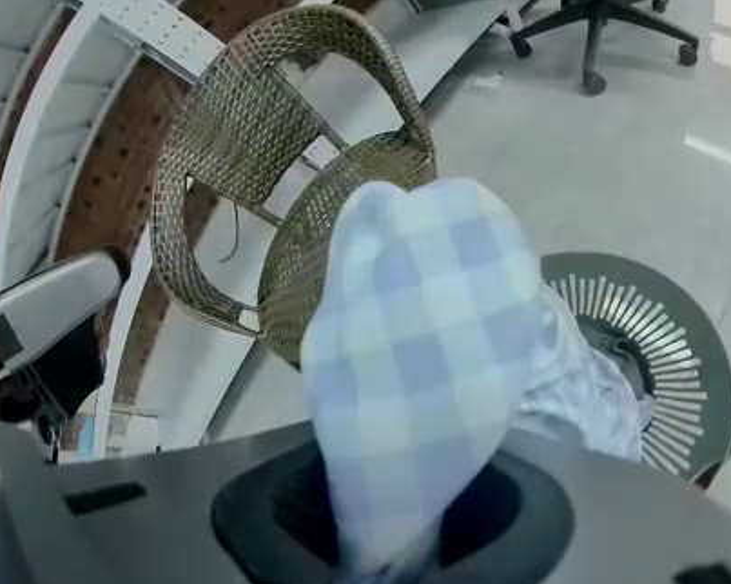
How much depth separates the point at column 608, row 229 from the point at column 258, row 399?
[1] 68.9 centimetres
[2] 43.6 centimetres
1
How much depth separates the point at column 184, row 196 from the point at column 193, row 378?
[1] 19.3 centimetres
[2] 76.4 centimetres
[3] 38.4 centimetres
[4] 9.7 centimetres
2
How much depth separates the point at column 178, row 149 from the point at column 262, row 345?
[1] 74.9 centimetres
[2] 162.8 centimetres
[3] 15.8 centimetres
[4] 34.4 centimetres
1
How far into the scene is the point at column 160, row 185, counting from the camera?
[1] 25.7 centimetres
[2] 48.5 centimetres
2
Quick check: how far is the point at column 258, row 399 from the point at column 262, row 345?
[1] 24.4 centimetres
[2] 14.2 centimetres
1
